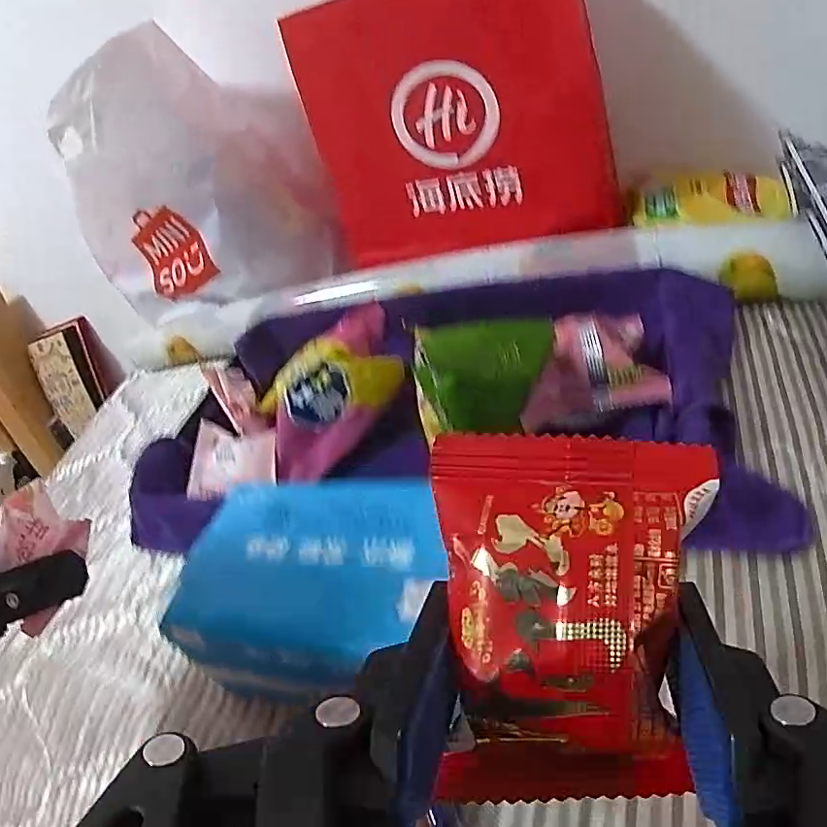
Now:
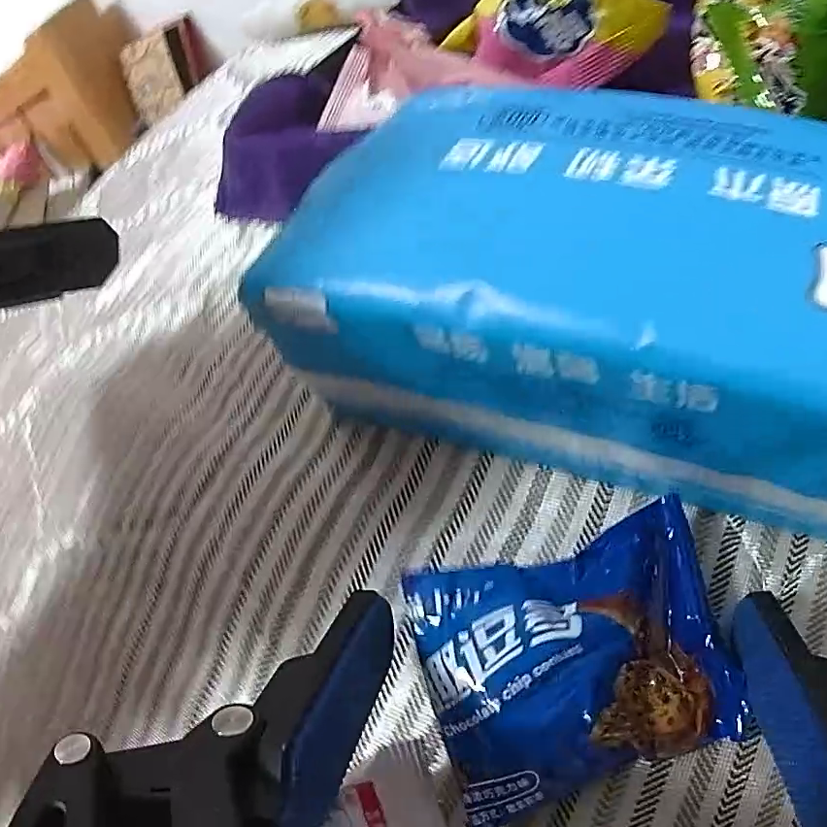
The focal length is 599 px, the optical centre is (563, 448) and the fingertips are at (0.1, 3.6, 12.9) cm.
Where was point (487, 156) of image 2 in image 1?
[264, 549]
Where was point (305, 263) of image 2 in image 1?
[189, 617]
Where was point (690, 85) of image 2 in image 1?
[420, 425]
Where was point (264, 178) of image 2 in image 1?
[160, 526]
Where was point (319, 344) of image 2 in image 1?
[205, 655]
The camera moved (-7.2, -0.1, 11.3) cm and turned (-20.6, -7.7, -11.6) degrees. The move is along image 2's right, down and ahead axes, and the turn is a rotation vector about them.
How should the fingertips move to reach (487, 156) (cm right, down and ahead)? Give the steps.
In image 1: (264, 549)
Lens distortion: too large to triangulate
Depth ≈ 11.6 cm
Right of the camera ≈ -1.6 cm
Down from the camera ≈ -6.2 cm
Offset = (right, down, depth) - fingertips = (-1.6, -6.2, 11.6) - (0.1, 3.6, 12.9) = (-1.7, -9.8, -1.3) cm
If I closed now, would that point be between the fingertips? no
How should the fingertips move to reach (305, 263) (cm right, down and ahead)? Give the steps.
In image 1: (189, 617)
Lens distortion: too large to triangulate
Depth ≈ 11.3 cm
Right of the camera ≈ -5.4 cm
Down from the camera ≈ -3.9 cm
Offset = (right, down, depth) - fingertips = (-5.4, -3.9, 11.3) - (0.1, 3.6, 12.9) = (-5.5, -7.5, -1.6) cm
If I closed now, would that point be between the fingertips? no
